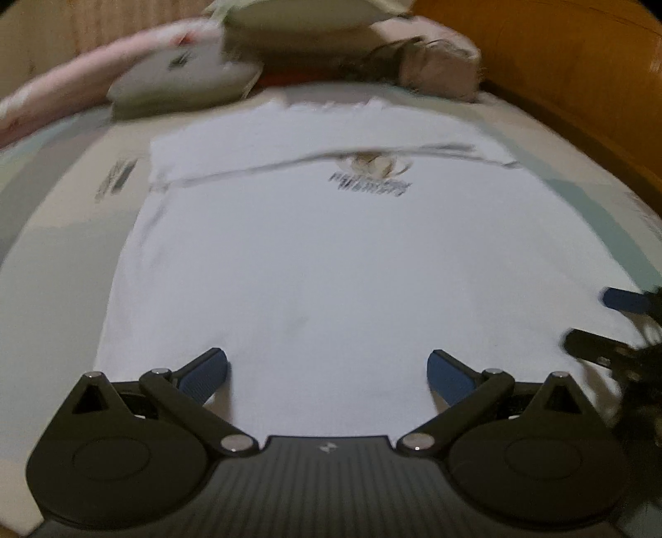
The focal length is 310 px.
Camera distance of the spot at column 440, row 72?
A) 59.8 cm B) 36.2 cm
A
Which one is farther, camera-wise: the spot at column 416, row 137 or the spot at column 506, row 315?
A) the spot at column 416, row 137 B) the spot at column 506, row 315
A
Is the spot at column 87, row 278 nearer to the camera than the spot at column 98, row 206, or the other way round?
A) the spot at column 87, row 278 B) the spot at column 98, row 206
A
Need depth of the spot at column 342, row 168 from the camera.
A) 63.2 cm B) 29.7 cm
B
